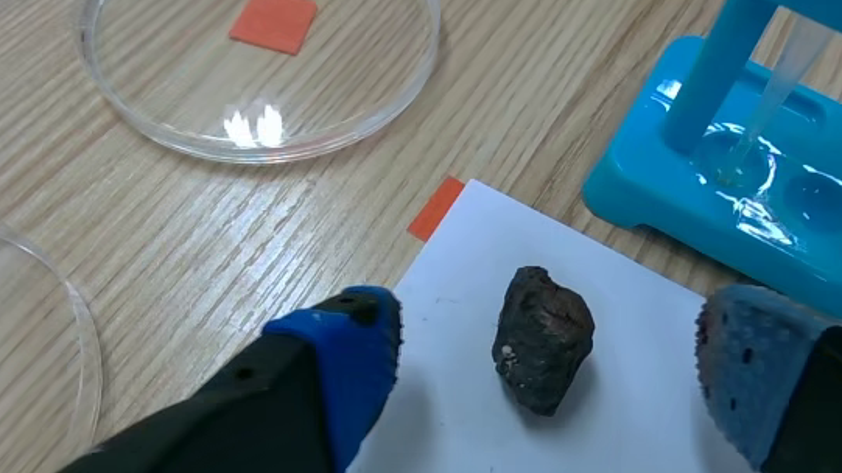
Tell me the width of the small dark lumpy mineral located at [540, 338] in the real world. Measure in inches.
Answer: 0.7in
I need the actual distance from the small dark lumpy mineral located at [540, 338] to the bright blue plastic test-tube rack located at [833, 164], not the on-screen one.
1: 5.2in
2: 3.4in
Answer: 2
